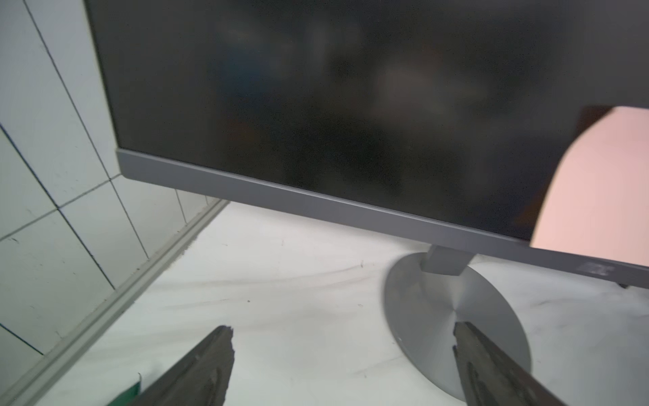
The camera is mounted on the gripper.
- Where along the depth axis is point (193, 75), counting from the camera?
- Its depth is about 0.109 m.
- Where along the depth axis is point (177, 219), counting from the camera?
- Its depth is about 0.395 m.
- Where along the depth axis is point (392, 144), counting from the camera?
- Its depth is about 0.122 m.
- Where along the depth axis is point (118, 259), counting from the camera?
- Its depth is about 0.310 m.
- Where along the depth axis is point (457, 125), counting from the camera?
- Its depth is about 0.114 m.
